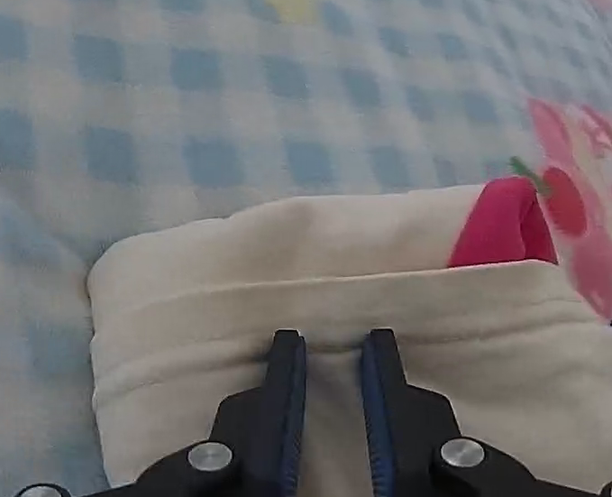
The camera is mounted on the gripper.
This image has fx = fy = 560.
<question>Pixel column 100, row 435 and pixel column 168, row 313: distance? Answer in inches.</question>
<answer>That's roughly 1.1 in.</answer>
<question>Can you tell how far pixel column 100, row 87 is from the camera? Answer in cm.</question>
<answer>I'd say 12.4 cm.</answer>
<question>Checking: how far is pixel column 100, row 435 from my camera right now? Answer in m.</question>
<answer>About 0.097 m from the camera.</answer>
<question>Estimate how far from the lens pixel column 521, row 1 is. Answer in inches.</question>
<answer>10.4 in, roughly.</answer>
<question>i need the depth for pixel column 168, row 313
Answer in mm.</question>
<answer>Estimated at 107 mm.</answer>
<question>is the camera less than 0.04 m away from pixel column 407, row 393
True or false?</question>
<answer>False</answer>
